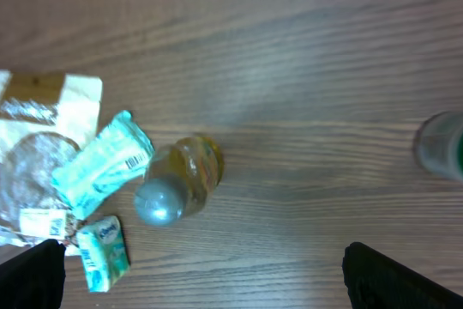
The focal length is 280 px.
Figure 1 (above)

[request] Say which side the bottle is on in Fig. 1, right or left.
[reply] right
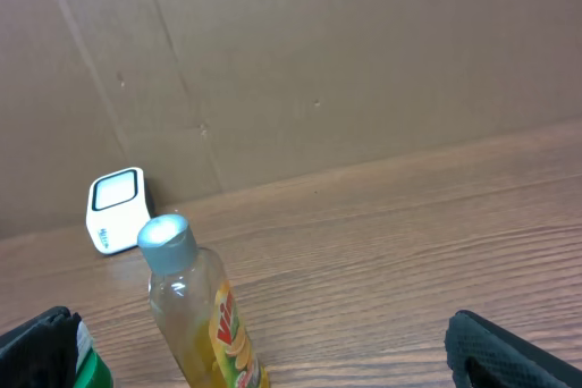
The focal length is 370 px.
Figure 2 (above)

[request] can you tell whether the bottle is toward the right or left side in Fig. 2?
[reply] left
